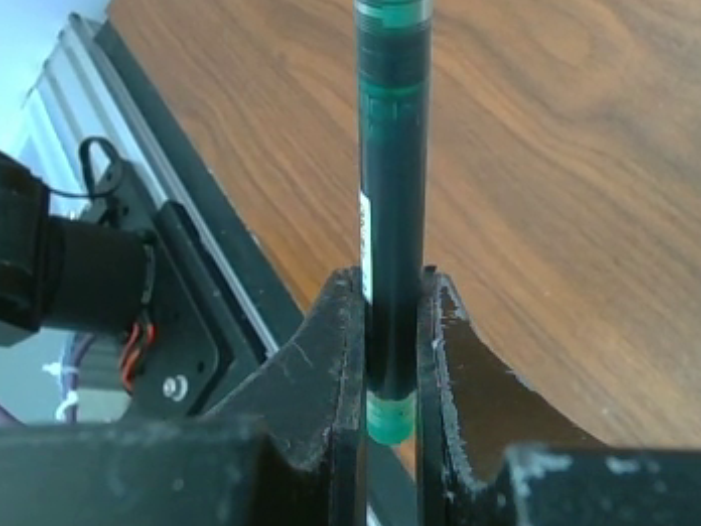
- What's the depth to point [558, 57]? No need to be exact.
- 306 millimeters
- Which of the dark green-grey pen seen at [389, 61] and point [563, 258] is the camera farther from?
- Point [563, 258]
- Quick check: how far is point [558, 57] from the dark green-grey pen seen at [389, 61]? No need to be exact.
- 231 millimeters
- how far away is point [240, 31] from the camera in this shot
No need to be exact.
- 481 millimeters
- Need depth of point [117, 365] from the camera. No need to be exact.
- 484 millimeters
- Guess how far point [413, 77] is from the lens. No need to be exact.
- 98 millimeters
